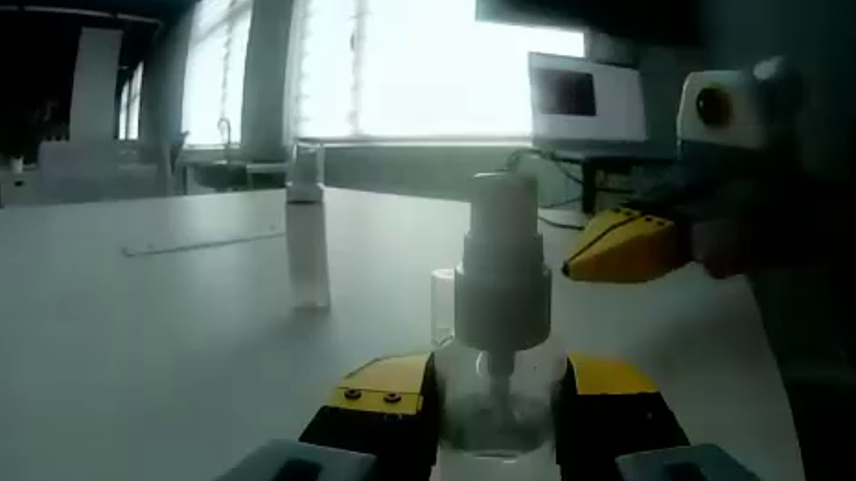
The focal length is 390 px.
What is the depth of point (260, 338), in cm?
21.0
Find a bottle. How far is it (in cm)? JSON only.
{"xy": [306, 192], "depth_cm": 25.5}
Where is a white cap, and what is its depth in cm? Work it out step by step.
Location: (501, 277)
Opposite edges: (503, 174), (503, 351)
Size in the image = 351 - 174 = 177 px
True size ≈ 3.9 cm
Depth = focal length × true size / size in the image = 390 × 3.9 / 177 = 8.6 cm
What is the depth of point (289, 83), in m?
2.15
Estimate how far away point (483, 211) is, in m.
0.09
